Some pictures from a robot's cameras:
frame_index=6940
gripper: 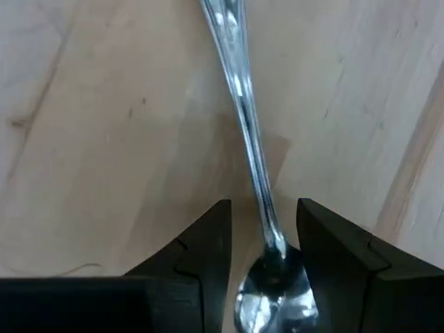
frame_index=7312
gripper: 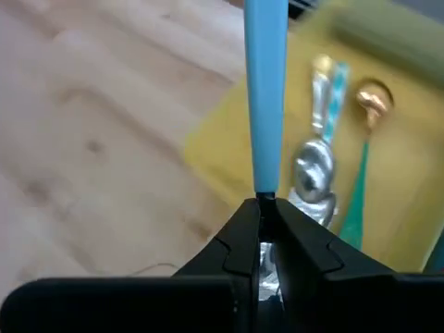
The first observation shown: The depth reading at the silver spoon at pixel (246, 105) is 10.9 cm.
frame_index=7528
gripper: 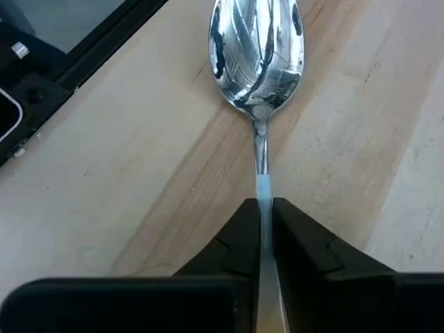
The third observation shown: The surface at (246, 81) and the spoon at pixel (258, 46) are 1.2 cm apart.
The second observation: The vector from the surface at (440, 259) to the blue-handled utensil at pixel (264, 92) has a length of 17.9 cm.
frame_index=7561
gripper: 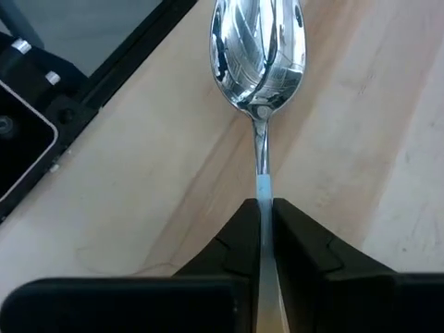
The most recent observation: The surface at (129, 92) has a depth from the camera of 16.0 cm.
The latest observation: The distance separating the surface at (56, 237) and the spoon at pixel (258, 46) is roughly 11.2 cm.
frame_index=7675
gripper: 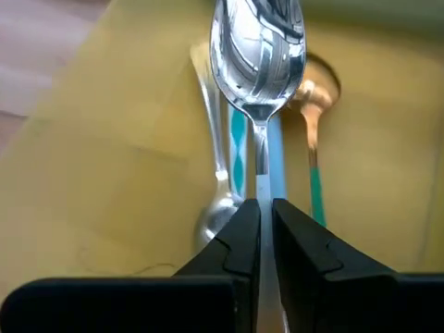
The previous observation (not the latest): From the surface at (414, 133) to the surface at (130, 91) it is 14.0 cm.
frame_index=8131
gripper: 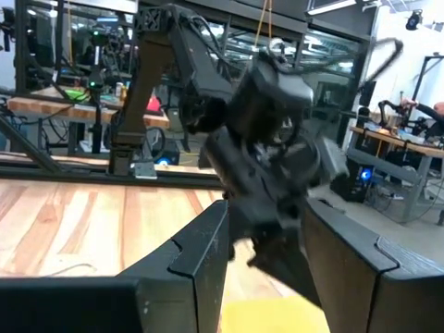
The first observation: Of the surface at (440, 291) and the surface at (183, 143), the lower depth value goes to the surface at (440, 291).
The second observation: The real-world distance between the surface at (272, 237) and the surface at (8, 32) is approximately 46.5 cm.
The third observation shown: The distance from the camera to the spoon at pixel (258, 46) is 10.0 cm.
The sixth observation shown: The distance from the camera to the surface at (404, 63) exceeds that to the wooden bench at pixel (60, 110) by 300.0 cm.
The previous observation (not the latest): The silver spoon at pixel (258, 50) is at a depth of 10.5 cm.
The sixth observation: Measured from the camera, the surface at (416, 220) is 329.8 cm away.
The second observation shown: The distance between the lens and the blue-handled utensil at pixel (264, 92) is 9.7 cm.
